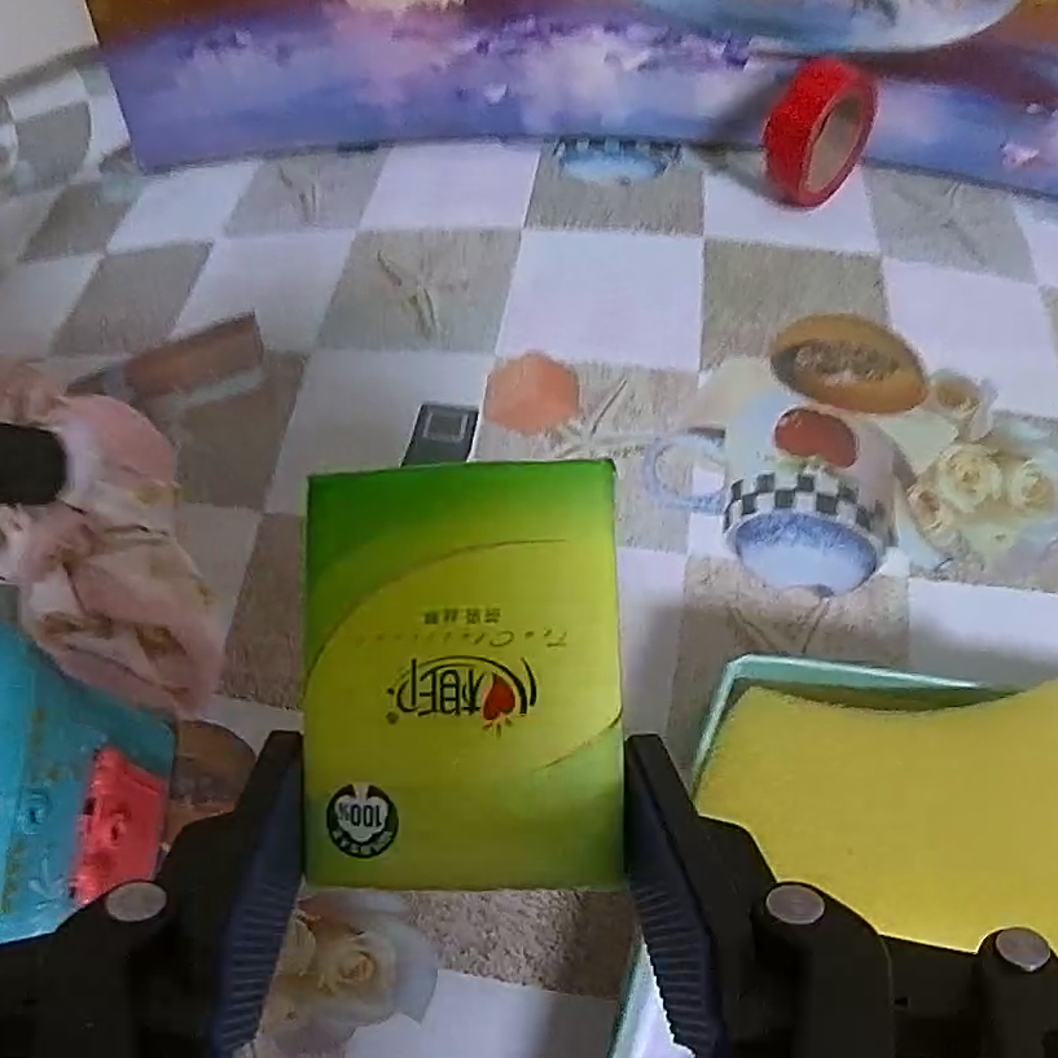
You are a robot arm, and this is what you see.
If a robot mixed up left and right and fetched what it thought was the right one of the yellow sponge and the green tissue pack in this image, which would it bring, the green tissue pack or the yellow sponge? the green tissue pack
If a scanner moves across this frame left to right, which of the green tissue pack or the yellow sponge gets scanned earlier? the green tissue pack
